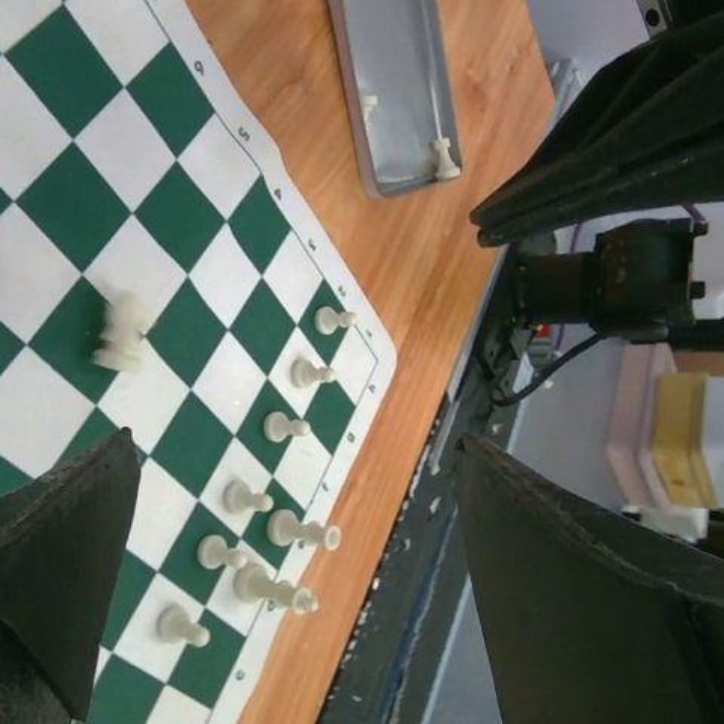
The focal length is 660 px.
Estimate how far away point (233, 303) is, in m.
0.324
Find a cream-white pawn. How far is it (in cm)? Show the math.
Location: (287, 528)
Edge pixels: (267, 526), (341, 533)
Apparent size = sqrt((341 - 267)**2 + (533 - 526)**2) = 74 px
Physical size ~ 4.0 cm
Distance from the camera = focal length * physical size / apparent size = 660 * 4.0 / 74 = 35.7 cm
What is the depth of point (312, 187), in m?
0.372
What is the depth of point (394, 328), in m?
0.441
